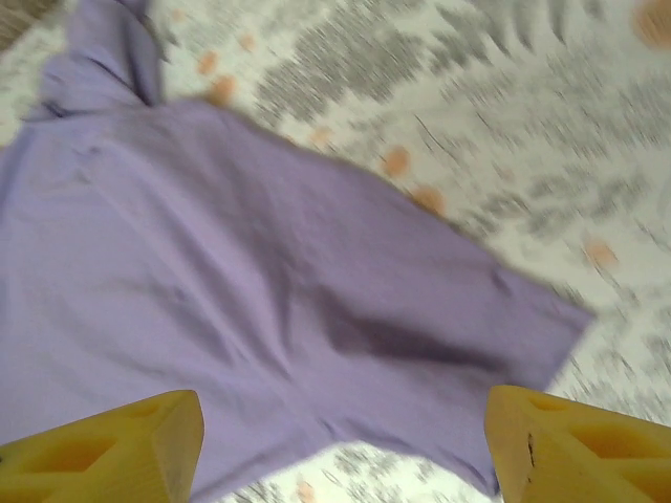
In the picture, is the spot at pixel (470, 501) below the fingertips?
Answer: Yes.
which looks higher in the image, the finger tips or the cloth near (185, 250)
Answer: The cloth near (185, 250).
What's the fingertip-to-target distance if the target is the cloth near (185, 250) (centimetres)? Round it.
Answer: 28 centimetres.
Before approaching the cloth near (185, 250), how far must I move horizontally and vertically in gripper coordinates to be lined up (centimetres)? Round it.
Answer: Left 13 centimetres, then down 7 centimetres.
